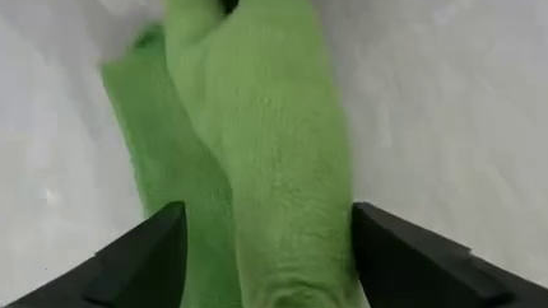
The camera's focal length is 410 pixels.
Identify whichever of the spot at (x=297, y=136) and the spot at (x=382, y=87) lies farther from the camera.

the spot at (x=382, y=87)

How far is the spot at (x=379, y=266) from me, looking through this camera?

9.6 cm

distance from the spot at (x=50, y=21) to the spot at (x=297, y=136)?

15.3 cm

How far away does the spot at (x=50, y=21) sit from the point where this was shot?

19.4 cm

